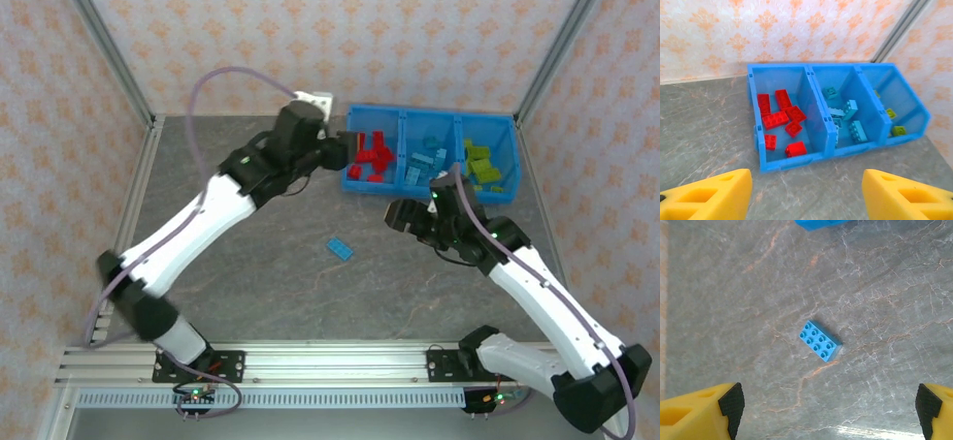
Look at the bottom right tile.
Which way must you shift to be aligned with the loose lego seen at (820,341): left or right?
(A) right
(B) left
(B)
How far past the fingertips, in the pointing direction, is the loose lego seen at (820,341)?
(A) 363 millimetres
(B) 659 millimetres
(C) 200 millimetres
(C)
